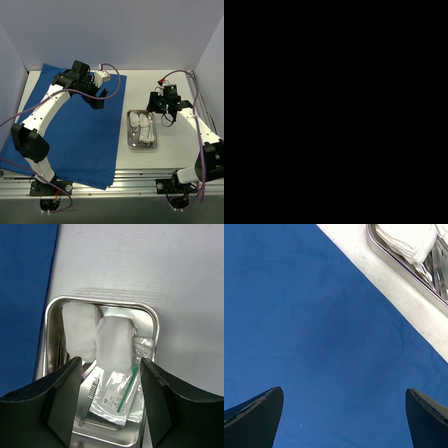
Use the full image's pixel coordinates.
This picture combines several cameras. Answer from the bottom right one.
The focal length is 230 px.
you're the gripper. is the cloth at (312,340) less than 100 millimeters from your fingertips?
No.
